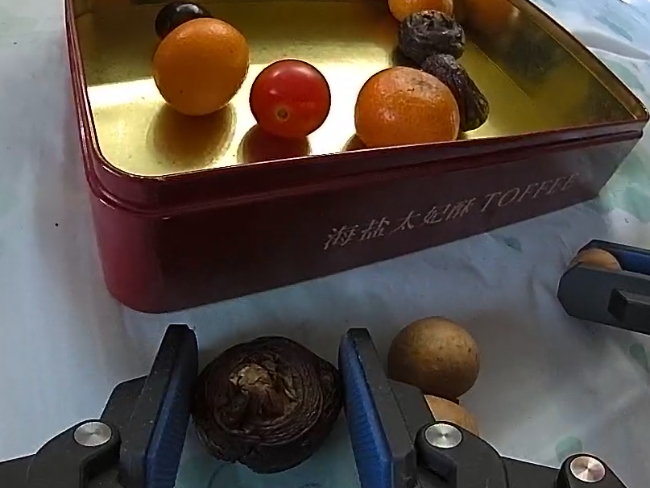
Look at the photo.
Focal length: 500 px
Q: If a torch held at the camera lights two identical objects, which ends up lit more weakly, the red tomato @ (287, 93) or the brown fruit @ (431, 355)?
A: The red tomato.
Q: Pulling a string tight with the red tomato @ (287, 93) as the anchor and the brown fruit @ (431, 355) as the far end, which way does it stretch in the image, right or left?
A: Right.
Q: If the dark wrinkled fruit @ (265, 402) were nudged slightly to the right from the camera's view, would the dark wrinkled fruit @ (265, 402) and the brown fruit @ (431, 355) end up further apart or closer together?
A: Closer together.
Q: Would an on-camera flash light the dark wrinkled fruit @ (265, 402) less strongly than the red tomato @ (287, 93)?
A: No.
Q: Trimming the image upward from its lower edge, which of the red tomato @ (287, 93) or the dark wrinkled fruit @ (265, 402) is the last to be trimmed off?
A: The red tomato.
